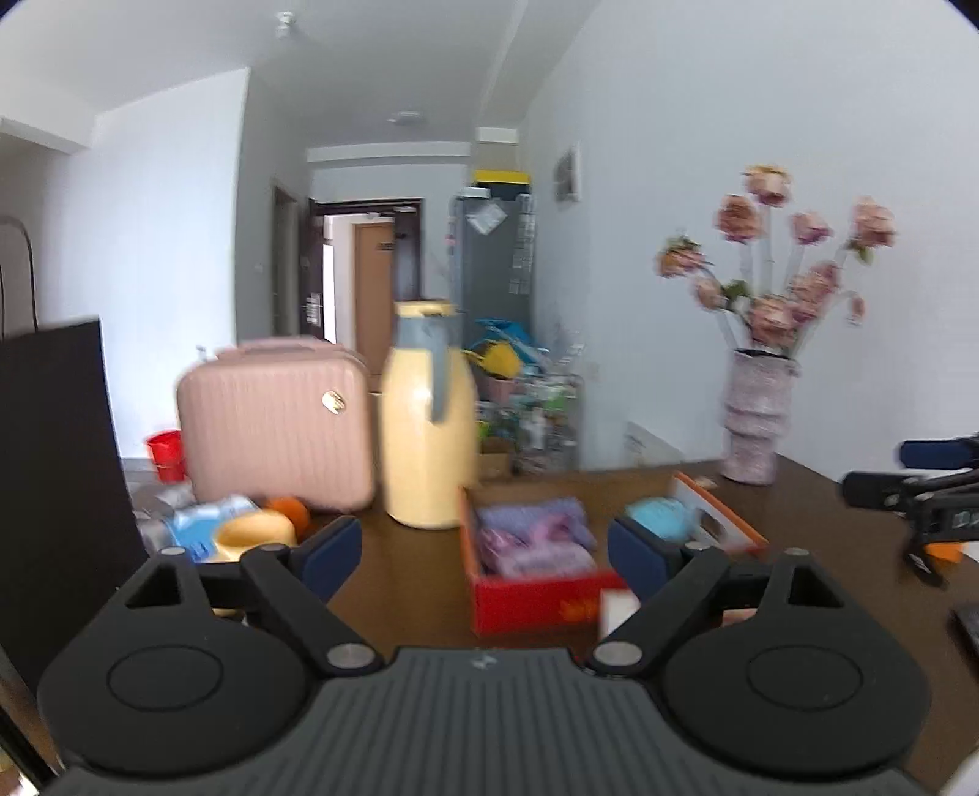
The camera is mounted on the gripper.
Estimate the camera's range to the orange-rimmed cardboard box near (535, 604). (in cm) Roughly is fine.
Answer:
41 cm
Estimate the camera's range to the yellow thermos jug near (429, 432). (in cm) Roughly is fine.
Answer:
61 cm
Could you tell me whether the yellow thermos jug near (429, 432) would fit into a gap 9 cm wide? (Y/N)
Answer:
N
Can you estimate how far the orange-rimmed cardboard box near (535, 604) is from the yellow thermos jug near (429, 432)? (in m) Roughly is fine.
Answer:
0.28 m
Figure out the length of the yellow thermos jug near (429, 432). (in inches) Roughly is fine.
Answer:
12 in
